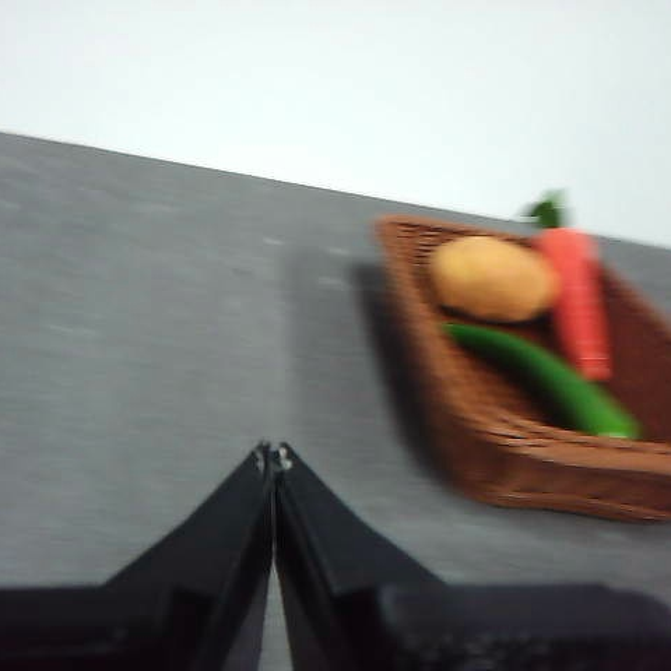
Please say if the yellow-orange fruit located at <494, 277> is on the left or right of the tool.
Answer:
Right
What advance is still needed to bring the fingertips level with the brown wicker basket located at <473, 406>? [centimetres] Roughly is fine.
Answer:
14 cm
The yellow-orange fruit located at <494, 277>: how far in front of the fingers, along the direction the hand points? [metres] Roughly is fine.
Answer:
0.33 m
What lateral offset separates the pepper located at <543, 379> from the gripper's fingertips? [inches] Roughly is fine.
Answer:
6 in to the right
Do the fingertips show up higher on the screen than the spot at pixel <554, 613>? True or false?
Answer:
True
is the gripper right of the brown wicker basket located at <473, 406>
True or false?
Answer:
False
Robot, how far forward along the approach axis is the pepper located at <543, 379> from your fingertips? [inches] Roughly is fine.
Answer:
9 in
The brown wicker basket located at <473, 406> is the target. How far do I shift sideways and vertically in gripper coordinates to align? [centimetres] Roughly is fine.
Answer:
9 cm to the right, then 6 cm down
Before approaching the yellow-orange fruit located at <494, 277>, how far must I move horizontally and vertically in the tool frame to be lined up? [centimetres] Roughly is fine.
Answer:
16 cm to the right, then 5 cm down
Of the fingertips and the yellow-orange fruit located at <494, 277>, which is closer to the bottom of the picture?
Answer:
The fingertips
